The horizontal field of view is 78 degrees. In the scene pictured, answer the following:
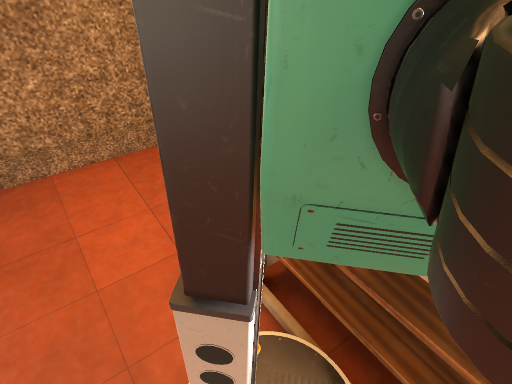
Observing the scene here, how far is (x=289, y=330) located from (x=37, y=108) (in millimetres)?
2150

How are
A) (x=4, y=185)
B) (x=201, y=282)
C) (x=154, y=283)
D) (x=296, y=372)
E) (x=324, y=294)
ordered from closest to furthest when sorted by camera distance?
(x=201, y=282), (x=296, y=372), (x=324, y=294), (x=154, y=283), (x=4, y=185)

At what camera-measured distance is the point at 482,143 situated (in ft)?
0.271

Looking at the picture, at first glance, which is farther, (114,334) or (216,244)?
(114,334)

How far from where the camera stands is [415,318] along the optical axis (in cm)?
91.8

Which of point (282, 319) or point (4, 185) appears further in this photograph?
point (4, 185)

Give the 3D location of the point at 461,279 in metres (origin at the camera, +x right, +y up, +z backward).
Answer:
(0.063, -0.027, -0.097)

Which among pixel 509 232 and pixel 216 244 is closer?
pixel 509 232

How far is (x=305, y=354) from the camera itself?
1.104 m

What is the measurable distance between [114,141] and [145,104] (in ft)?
1.283

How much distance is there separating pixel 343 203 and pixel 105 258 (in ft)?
5.945

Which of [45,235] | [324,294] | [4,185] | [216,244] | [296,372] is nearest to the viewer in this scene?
[216,244]

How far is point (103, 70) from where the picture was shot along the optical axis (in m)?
2.268

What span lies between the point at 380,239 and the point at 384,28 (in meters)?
0.158

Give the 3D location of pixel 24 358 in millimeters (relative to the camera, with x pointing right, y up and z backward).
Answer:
(-970, -697, -1322)

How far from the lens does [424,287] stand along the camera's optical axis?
1.004 meters

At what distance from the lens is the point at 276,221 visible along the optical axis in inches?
9.99

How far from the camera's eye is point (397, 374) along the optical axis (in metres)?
1.031

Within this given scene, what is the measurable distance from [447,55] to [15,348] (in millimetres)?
1807

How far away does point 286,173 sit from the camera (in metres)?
0.204

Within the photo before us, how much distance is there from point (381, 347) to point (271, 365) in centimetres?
38.5

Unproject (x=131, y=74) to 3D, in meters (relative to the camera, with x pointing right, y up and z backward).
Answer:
(-0.945, 0.892, -2.396)

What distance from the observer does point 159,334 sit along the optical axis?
1.420 meters
